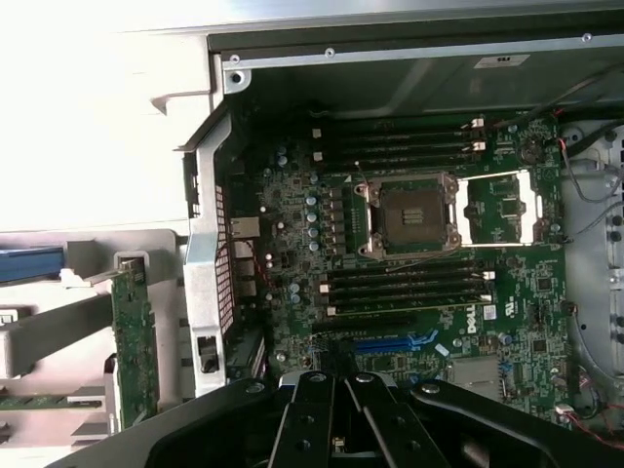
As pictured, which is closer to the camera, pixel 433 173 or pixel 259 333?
pixel 259 333

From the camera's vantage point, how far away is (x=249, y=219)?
321mm

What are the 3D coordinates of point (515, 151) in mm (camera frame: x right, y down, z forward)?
(189, -81, 352)

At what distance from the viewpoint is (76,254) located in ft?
1.097

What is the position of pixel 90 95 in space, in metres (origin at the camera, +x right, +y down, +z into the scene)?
(-0.211, -0.137, 0.363)

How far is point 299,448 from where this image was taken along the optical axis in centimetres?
7.6

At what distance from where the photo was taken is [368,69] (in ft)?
0.809

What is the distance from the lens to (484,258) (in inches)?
13.93

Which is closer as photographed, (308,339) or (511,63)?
(511,63)

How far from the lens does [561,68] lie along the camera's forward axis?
10.24 inches

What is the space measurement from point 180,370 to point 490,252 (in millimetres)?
316

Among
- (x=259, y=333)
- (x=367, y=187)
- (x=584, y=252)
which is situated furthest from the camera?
(x=584, y=252)

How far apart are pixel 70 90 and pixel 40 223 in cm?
13.2

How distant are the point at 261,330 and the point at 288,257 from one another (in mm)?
68

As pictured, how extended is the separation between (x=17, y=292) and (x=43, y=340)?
0.468ft

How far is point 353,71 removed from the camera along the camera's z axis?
24.9 centimetres

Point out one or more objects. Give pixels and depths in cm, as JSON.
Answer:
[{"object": "motherboard", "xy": [293, 225], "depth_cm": 35.0}, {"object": "table", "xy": [97, 117], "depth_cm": 36.4}]

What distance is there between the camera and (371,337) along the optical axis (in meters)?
0.354
